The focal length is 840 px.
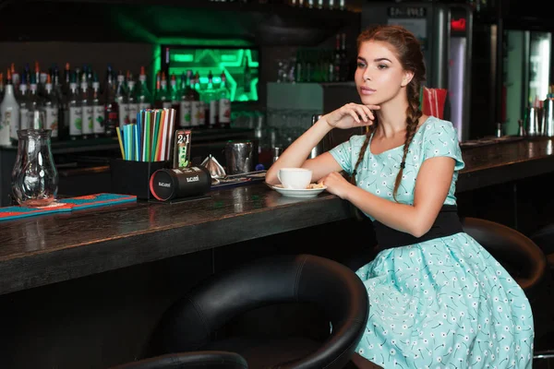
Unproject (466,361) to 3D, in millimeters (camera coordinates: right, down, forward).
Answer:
(481, 448, 2117)

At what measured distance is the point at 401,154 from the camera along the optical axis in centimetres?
239

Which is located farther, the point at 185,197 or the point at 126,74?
the point at 126,74

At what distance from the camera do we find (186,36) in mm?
5348

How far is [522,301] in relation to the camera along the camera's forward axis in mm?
2322

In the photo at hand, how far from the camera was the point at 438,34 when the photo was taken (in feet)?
20.3

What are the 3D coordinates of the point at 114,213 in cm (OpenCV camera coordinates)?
(-40, 7, 204)

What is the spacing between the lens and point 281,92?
5.87 meters

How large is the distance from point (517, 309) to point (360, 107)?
72 centimetres

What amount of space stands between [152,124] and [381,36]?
0.70 meters

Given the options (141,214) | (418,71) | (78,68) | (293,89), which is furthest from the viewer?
(293,89)

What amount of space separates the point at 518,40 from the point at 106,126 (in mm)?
4631

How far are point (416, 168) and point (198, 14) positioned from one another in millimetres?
2968

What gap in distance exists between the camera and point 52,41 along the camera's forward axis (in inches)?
183

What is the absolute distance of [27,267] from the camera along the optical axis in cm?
152

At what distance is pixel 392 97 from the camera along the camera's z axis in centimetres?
245

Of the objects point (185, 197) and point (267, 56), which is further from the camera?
point (267, 56)

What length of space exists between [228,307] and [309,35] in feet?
14.1

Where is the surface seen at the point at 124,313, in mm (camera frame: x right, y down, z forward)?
(-403, 339, 2201)

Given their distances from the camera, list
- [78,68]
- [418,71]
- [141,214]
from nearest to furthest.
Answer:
[141,214], [418,71], [78,68]

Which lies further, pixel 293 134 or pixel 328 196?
pixel 293 134

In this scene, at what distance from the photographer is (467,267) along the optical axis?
225 centimetres

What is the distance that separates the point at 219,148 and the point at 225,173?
1935mm
